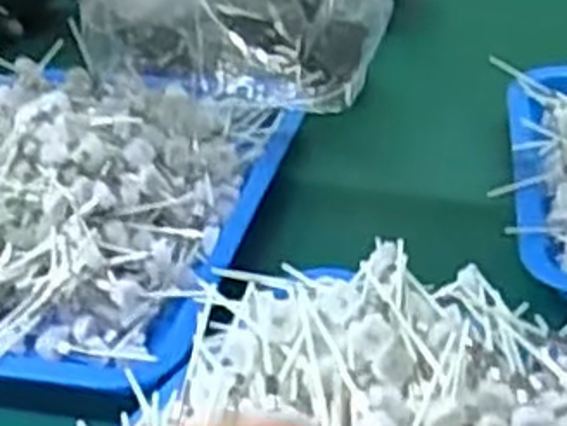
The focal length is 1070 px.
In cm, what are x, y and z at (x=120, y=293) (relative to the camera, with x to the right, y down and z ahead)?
(-9.4, 4.6, 62.3)

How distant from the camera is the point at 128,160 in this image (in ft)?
2.284

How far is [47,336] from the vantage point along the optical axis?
2.076ft

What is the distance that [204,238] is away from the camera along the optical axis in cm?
68.0

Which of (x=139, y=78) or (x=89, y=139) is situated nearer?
(x=89, y=139)

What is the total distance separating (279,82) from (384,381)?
384 millimetres

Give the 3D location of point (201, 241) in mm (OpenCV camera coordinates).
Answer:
(-52, 18, 678)

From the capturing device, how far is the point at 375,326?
47.7 cm

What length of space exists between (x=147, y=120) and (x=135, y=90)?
60 mm

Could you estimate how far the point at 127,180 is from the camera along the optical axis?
2.263 feet

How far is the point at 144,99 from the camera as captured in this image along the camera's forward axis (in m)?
0.798

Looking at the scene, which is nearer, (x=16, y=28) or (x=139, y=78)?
(x=139, y=78)

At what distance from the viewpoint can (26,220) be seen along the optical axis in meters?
0.652

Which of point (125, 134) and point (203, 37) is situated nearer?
point (125, 134)

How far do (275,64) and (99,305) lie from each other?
26.9 cm

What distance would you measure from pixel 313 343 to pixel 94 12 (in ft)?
1.254

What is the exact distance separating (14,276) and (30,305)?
0.020 metres

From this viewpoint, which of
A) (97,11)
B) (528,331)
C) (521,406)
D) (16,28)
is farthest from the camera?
(16,28)

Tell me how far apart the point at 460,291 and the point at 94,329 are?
220 millimetres

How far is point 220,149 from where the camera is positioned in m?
0.755

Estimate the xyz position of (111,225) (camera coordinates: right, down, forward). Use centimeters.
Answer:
(-10.7, 0.8, 67.6)

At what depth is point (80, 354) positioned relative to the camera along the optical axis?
2.043 ft

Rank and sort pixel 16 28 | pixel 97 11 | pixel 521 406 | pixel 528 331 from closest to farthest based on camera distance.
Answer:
1. pixel 521 406
2. pixel 528 331
3. pixel 97 11
4. pixel 16 28
